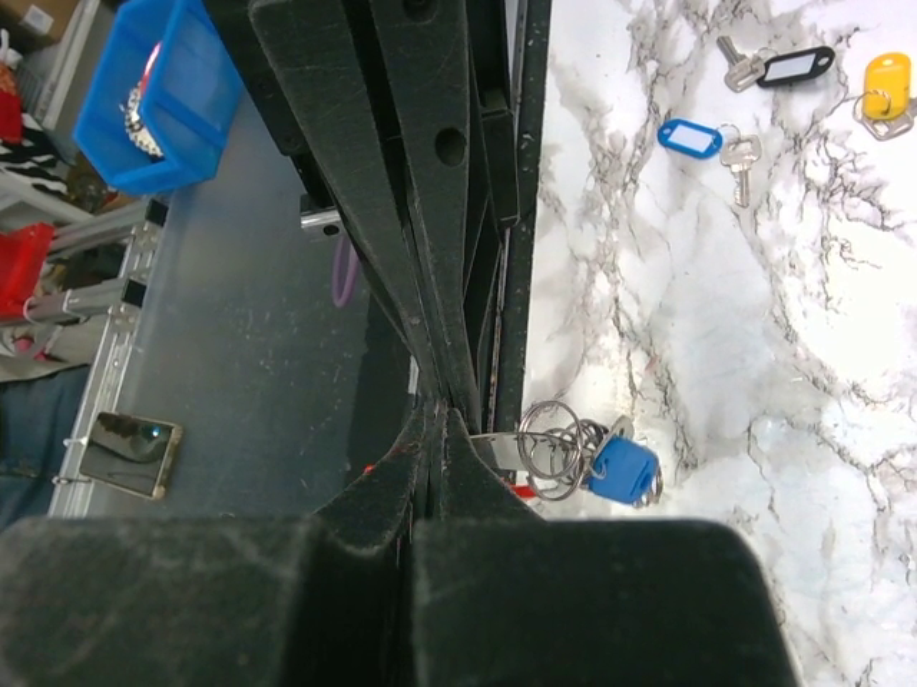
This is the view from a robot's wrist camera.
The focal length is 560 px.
Shifting the gripper to the camera's right: is that moving closer to the blue-tag key located at (x=685, y=136)? Answer in JSON.
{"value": "yes"}
Which way would a fan aimed from the blue-tag key located at (x=685, y=136) at the yellow-tag key located at (x=886, y=89) push the air, left or right as seen by the camera? Answer in JSON.
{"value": "right"}
